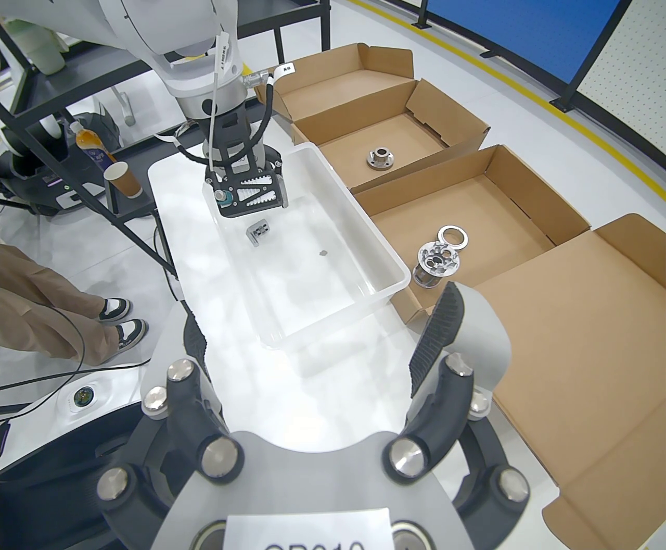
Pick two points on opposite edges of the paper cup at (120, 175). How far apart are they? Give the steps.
Real span ≈ 14.6 cm
Endpoints: (110, 165), (139, 194)
Span in the image = √((139 - 110)² + (194 - 165)²) = 41 px
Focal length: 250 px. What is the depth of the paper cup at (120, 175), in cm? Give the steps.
Depth = focal length · real span / span in the image = 250 · 14.6 / 41 = 89.0 cm
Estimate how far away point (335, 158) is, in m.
0.544
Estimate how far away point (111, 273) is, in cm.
120.4
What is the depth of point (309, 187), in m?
0.485
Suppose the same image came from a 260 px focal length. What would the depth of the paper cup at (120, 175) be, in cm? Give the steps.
Depth = focal length · real span / span in the image = 260 · 14.6 / 41 = 92.6 cm
